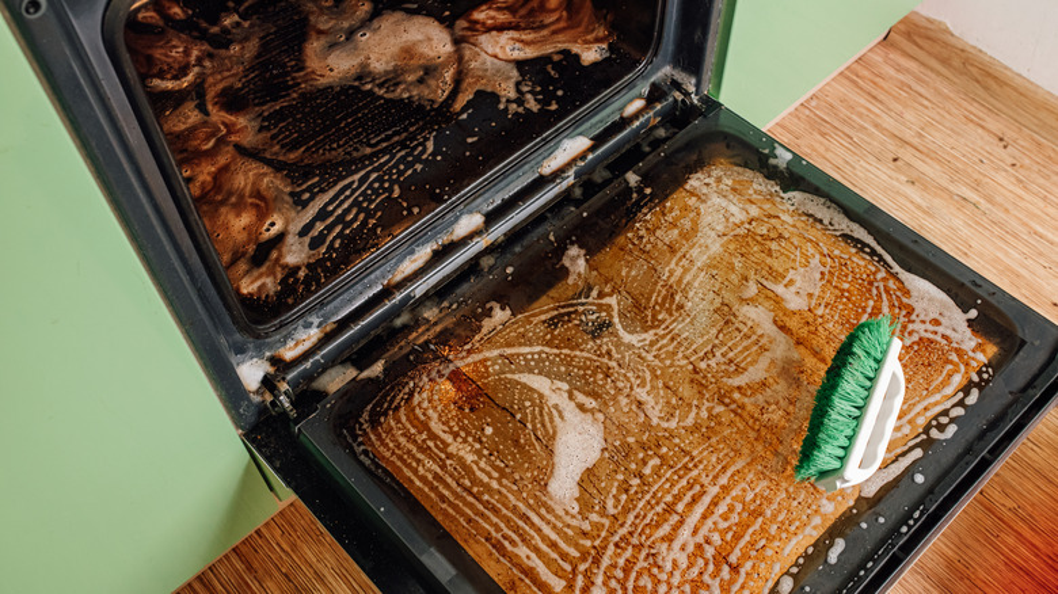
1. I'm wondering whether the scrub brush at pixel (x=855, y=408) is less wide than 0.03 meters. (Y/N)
N.
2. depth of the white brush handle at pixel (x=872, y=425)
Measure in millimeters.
The white brush handle at pixel (x=872, y=425) sits about 896 millimeters away.
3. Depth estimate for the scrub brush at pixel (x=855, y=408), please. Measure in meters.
Approximately 0.914 meters.
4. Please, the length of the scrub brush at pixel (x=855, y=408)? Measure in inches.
Best guess, 5.6 inches.
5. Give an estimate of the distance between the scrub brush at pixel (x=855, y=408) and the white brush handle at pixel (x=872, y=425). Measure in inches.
Roughly 0.9 inches in a straight line.
